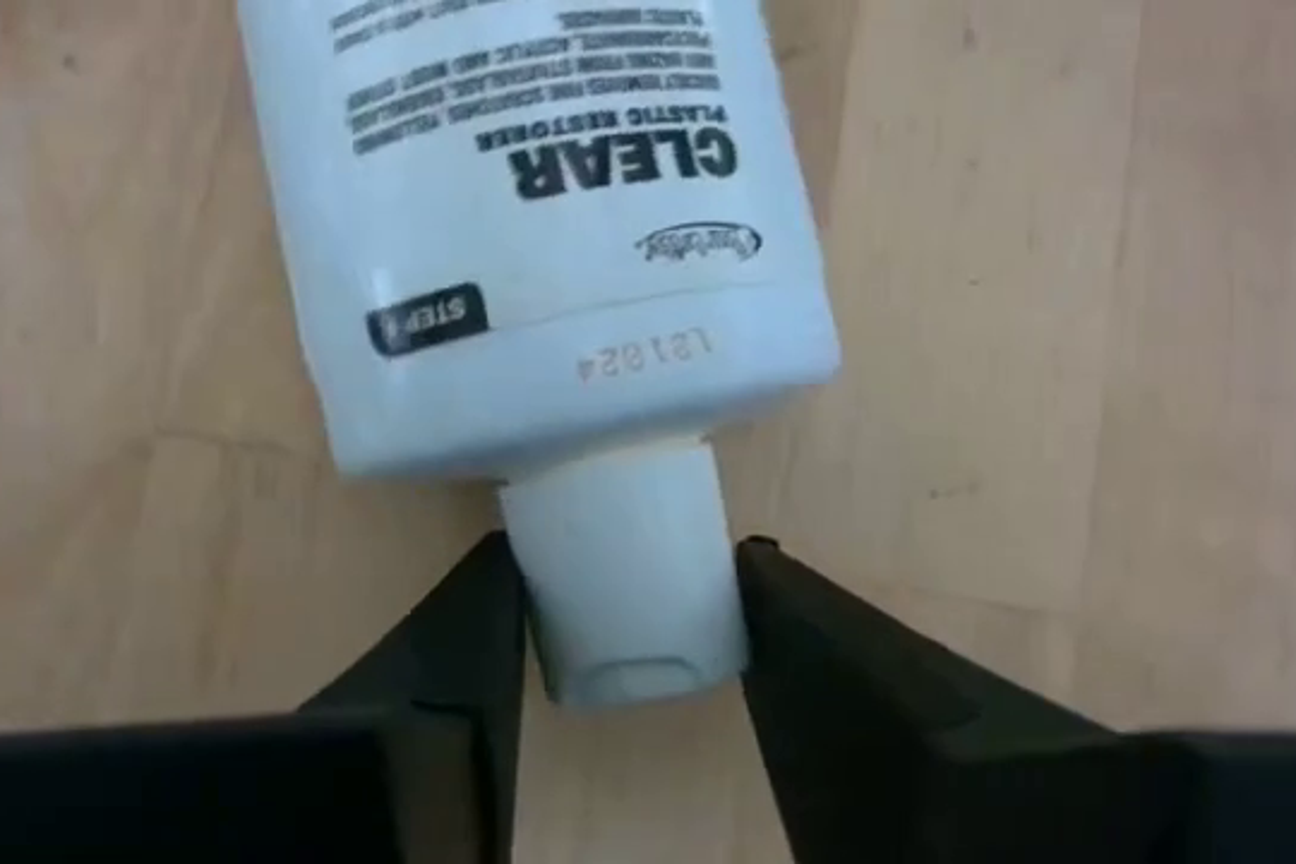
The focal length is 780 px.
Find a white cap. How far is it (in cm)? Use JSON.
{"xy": [615, 517], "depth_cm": 8.7}
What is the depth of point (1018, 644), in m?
0.12
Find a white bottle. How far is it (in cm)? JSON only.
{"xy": [546, 219], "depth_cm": 7.7}
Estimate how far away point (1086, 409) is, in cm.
12.2
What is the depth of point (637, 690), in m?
0.09
